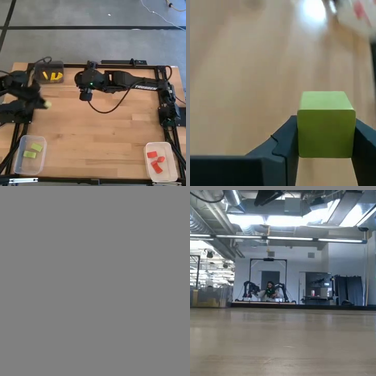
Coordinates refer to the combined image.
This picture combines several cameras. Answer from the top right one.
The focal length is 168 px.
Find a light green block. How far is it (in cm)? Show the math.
Pixel: (326, 123)
Edges: (297, 124), (355, 124)
Size in the image = 355 - 297 = 58 px
Real size ≈ 3.0 cm
Depth = focal length × real size / size in the image = 168 × 3.0 / 58 = 8.7 cm
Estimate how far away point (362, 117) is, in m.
0.496
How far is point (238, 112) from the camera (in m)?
0.317
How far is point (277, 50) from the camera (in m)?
0.436
